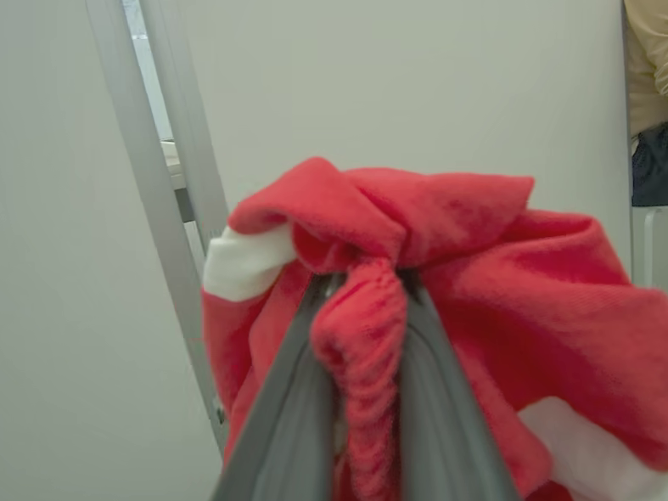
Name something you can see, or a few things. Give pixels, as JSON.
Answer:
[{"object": "bunched red garment", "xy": [508, 286]}]

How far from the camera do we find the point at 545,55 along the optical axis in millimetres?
695

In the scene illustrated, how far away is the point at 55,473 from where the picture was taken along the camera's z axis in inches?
16.51

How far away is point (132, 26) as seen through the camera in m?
0.362

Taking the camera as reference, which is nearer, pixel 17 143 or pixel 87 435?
pixel 17 143

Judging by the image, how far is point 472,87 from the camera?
2.031 feet

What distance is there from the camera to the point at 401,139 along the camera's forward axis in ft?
1.863

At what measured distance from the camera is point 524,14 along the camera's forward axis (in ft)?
2.148

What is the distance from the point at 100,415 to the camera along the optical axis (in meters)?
0.433

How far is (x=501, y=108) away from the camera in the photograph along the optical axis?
0.658 m

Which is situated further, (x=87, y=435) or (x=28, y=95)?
(x=87, y=435)

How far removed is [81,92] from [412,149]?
1.322ft

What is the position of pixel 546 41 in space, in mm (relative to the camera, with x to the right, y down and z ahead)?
(375, -369, 689)

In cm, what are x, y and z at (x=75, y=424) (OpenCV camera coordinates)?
(-25.6, 17.2, 42.2)

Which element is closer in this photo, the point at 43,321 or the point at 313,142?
the point at 43,321

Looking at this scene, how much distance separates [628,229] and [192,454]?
984 mm

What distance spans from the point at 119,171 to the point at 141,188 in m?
0.025

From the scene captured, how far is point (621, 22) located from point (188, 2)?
0.871 meters
